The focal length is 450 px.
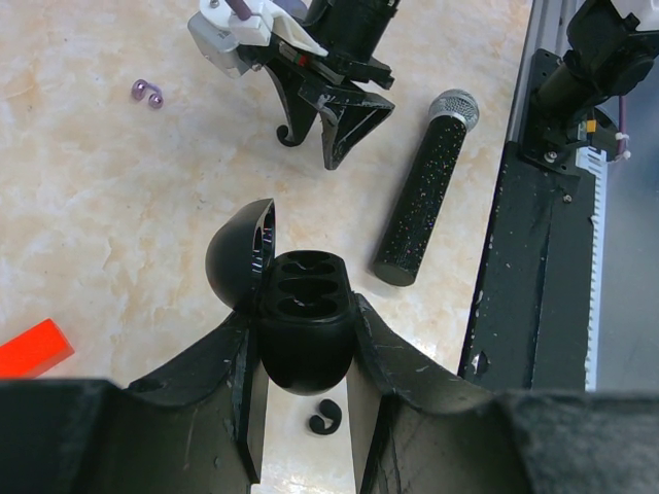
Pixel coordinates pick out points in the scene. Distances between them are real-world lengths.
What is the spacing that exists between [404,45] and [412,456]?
56.7 centimetres

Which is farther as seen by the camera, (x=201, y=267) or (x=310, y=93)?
(x=201, y=267)

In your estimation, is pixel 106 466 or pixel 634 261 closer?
pixel 106 466

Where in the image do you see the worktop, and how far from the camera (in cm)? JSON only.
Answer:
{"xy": [18, 206], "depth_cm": 34.0}

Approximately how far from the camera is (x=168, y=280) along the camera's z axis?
352 mm

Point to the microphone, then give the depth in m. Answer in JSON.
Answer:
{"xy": [423, 189], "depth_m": 0.419}

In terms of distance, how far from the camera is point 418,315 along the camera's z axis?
0.404 metres

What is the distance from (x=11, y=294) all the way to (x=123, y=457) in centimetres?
35.2

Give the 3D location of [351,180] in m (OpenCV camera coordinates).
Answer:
(0.021, -0.066, 0.443)

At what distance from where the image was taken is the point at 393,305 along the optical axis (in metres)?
0.401

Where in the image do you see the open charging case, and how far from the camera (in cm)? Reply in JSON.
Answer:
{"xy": [305, 298], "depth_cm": 11.9}

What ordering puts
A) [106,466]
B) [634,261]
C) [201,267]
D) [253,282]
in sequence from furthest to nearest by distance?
[634,261] → [201,267] → [253,282] → [106,466]

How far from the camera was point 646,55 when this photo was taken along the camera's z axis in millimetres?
442

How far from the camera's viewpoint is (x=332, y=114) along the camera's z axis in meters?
0.325

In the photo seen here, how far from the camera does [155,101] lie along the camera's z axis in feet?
1.333

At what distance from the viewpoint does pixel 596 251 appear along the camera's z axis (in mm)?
491

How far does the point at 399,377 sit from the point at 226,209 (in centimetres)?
33.3

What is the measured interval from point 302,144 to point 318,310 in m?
0.354

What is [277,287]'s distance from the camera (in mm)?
117

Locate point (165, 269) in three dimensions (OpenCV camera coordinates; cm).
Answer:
(-13.4, 1.8, 35.5)
